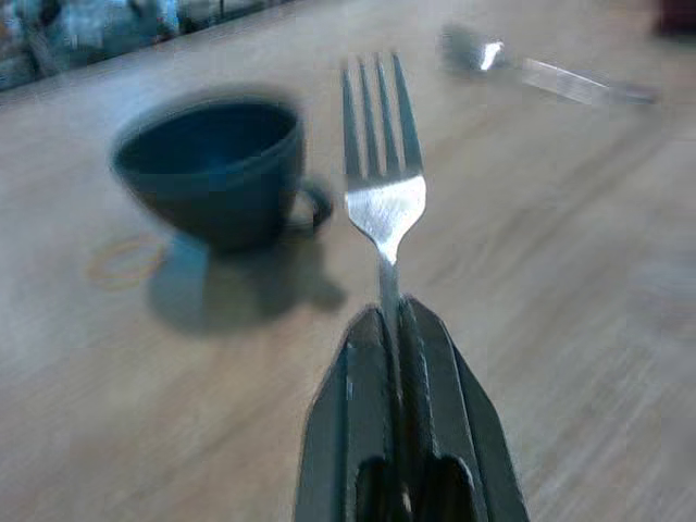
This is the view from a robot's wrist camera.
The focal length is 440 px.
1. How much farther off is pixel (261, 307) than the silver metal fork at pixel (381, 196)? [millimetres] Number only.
77
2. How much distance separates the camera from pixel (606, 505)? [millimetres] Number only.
131
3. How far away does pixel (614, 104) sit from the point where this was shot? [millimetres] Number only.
303
